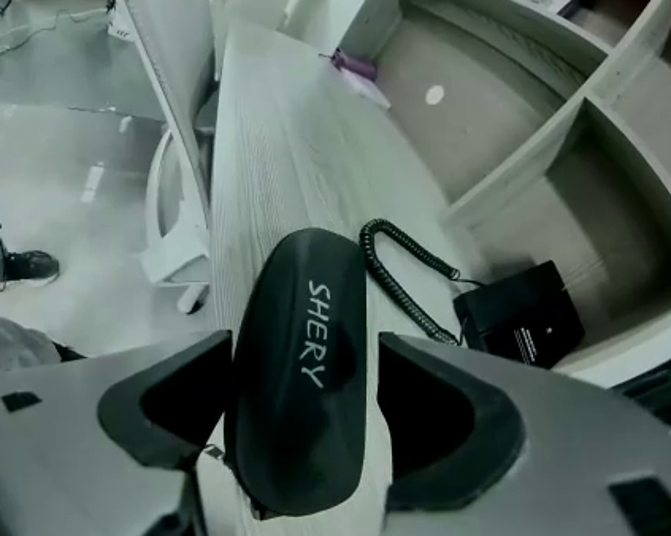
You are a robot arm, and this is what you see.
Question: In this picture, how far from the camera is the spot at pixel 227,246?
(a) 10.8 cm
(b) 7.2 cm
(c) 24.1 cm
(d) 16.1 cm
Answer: (d)

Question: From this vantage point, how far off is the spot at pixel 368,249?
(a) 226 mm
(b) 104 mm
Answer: (a)

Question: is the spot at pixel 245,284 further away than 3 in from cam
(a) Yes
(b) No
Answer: (a)

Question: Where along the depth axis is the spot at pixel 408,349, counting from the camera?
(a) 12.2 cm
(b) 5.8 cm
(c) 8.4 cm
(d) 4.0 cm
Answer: (c)

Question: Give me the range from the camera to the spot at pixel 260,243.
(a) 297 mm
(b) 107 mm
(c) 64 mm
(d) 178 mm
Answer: (d)

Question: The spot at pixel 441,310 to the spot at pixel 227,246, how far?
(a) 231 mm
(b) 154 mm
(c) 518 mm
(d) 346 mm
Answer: (a)

